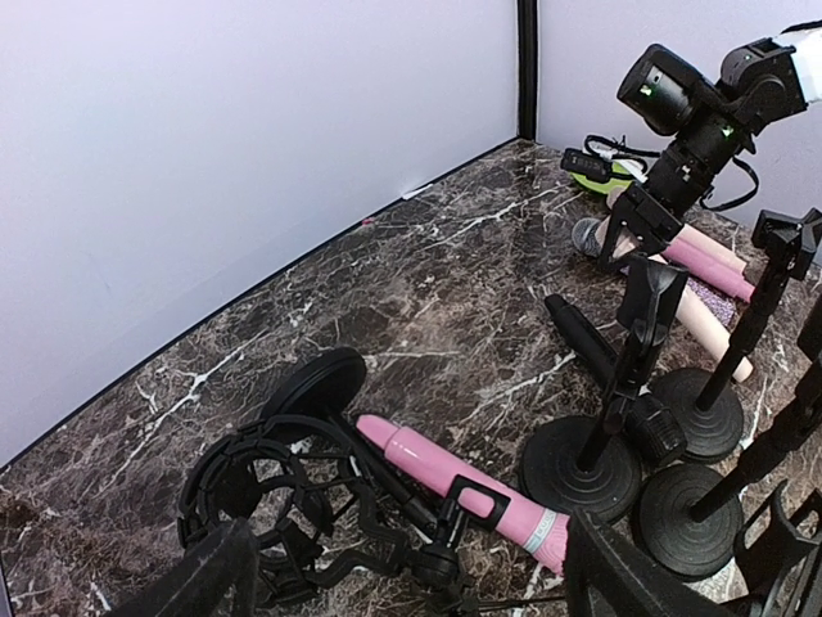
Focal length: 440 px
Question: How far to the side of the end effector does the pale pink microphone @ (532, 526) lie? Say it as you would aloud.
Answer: Right nine centimetres

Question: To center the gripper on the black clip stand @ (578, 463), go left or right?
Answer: Right

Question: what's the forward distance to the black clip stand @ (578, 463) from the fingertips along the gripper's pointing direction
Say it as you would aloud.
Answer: Nineteen centimetres

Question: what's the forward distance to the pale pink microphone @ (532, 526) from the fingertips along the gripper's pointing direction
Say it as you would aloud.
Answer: Thirteen centimetres

